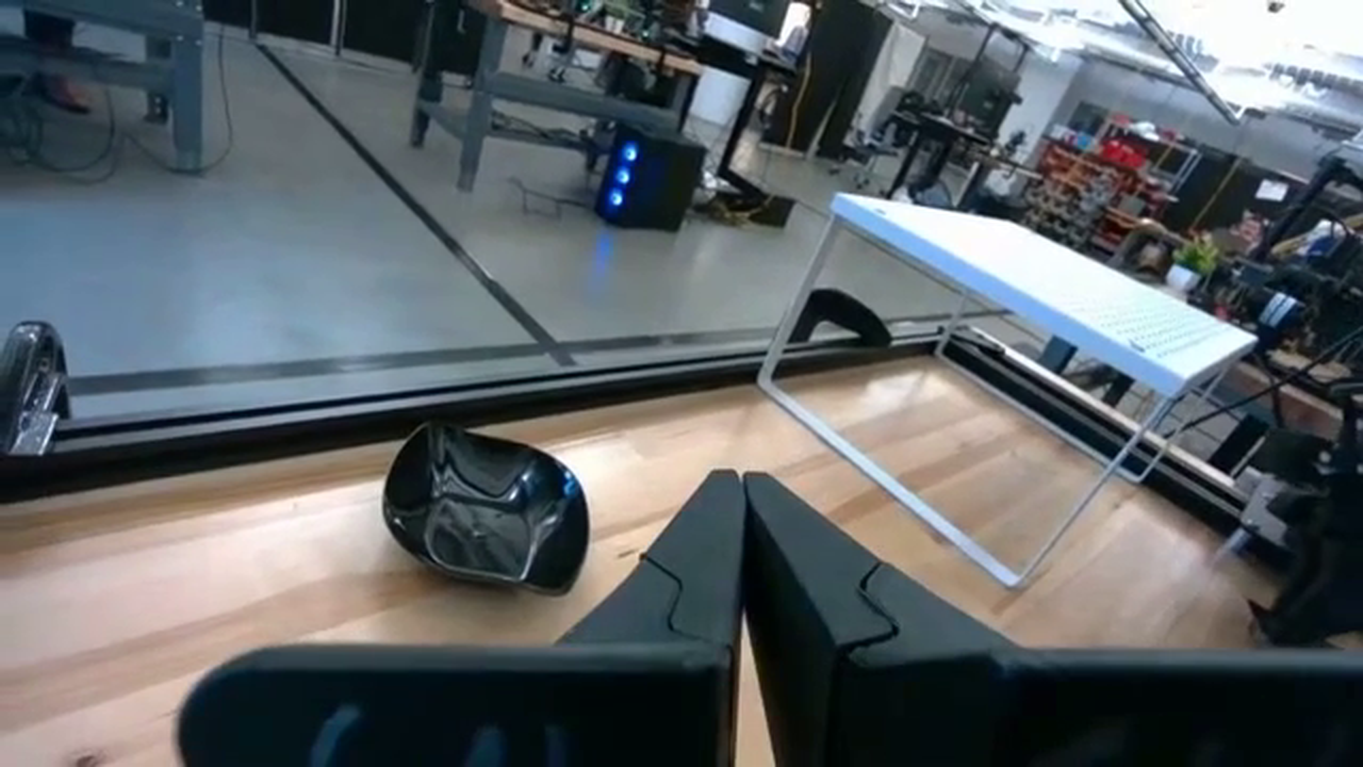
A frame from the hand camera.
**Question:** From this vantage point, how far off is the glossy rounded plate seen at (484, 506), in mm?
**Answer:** 298 mm

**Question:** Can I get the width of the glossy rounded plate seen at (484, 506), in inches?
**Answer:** 3.4 in

